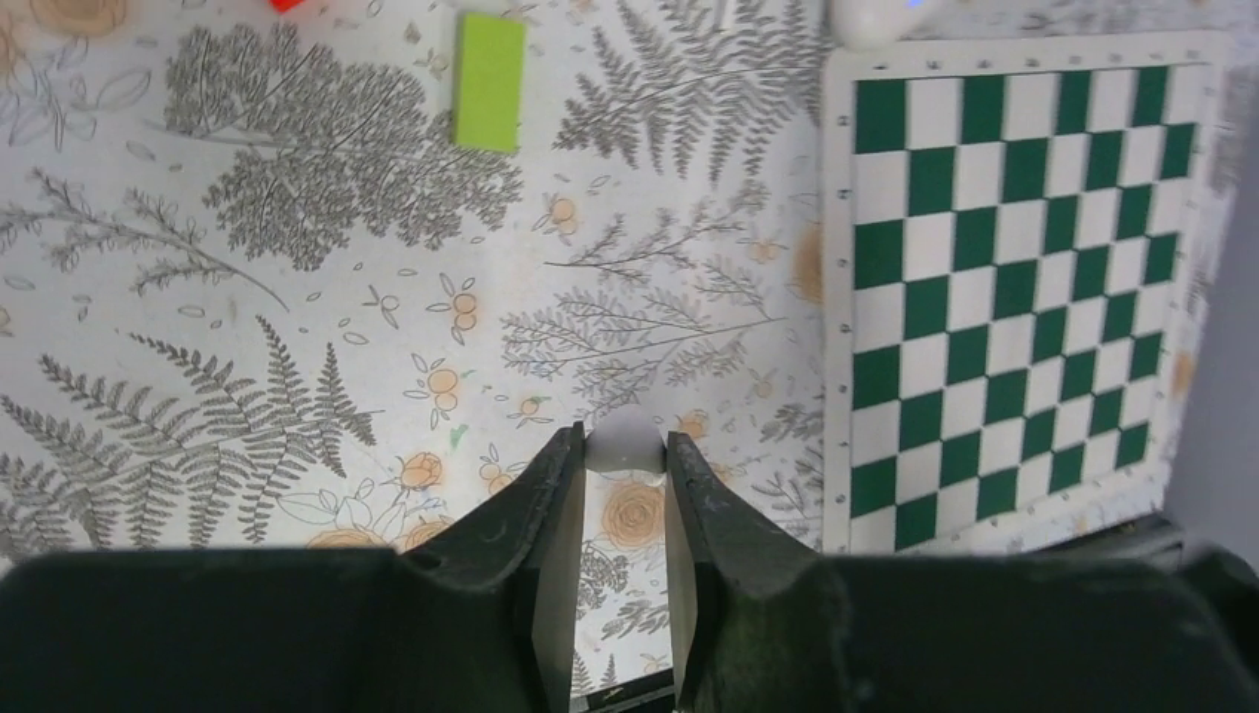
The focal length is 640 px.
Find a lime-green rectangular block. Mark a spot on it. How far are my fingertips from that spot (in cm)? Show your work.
Where the fingertips would meet: pixel (623, 444), depth ≈ 14.9 cm
Lime-green rectangular block: pixel (492, 36), depth ≈ 25.1 cm
Ahead = object depth − fingertip depth = 25.1 − 14.9 = 10.2 cm
Right of the fingertips ≈ -5.3 cm
Down from the fingertips ≈ -14.8 cm
Straight-line distance = √(ahead² + right² + down²) = √(10.2² + (-5.3)² + (-14.8)²) = 18.7 cm
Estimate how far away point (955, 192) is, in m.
0.37
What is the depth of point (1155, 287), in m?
0.47
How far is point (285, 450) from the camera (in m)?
0.27
